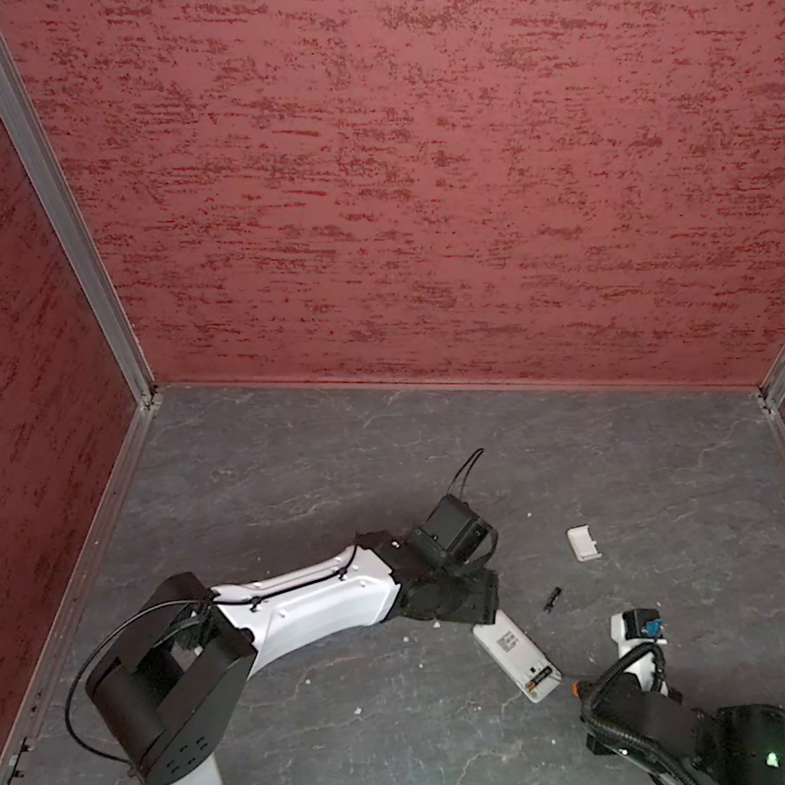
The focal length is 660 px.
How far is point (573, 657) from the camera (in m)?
0.916
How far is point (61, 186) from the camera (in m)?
0.955
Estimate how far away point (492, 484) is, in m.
1.100
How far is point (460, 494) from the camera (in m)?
1.091
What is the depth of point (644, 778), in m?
0.817
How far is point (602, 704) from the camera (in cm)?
59.0
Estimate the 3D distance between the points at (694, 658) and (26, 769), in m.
0.884
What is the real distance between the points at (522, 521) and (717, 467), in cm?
36.3
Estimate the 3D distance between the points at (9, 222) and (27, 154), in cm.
10.4
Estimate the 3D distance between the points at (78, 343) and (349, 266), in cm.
45.0
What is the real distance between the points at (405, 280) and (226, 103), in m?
0.362
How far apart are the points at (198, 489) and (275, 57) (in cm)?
64.4
